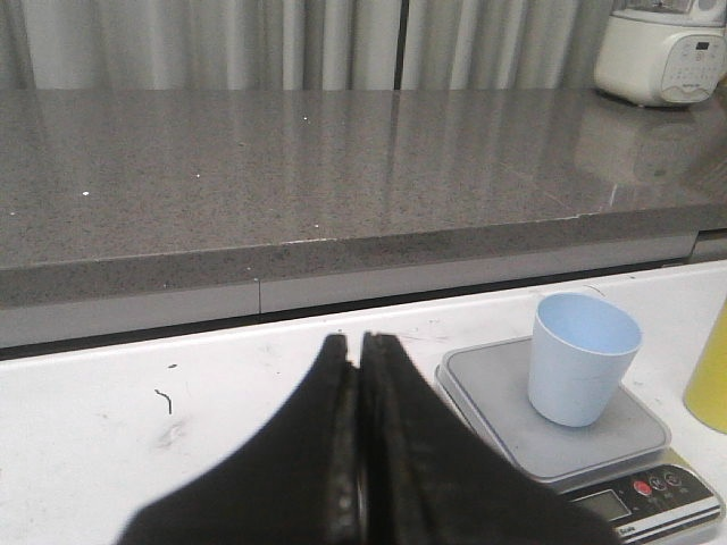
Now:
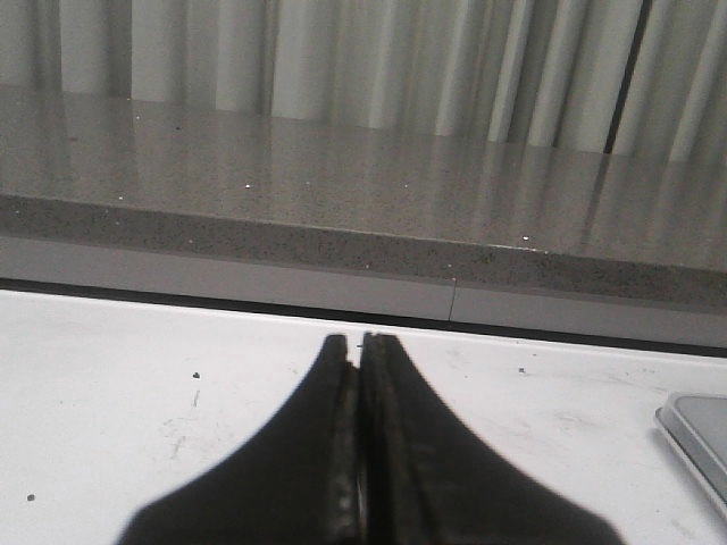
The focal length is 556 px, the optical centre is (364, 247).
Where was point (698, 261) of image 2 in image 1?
[462, 220]
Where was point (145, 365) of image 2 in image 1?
out of view
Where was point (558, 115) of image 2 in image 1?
[347, 55]
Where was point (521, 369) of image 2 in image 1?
hidden
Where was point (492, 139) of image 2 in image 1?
[287, 87]
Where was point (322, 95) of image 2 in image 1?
[92, 58]
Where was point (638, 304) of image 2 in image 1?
[420, 265]
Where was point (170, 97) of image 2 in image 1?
out of view
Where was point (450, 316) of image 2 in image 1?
[260, 309]
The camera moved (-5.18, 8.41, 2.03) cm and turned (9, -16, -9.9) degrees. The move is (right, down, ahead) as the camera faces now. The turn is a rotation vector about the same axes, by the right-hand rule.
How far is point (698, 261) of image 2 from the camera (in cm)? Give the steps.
Same point in image 1: (462, 220)
Lens distortion: small
Corrected for the turn = (462, 220) rotated by (-9, 16, 9.9) degrees = (632, 343)
Shift in y = 343 - 261 = 82 px
Pixels from centre = 343 - 247 = 96 px
Depth = (focal length * move down - pixels from centre * move ahead) / shift = (556 * 8.41 - 96 * 2.03) / 82 = (4675.96 - 194.88) / 82 = 4481.08 / 82 = 54.6 cm
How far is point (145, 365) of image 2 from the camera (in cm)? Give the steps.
Same point in image 1: out of view, so can't triangulate
Depth ≈ 45.3 cm
